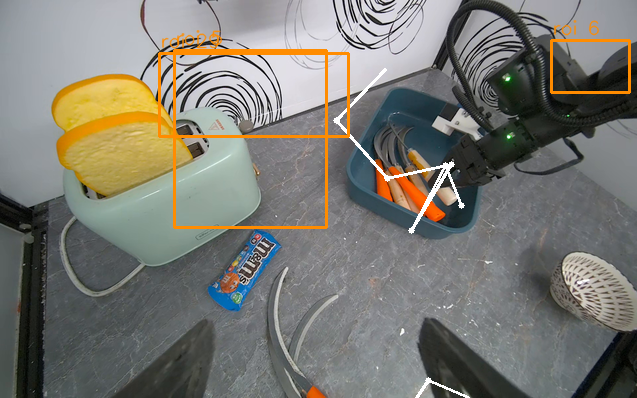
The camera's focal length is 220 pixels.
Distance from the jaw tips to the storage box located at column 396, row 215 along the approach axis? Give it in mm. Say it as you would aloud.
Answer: Two hundred ninety-five millimetres.
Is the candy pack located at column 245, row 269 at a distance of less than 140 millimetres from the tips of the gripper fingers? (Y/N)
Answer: N.
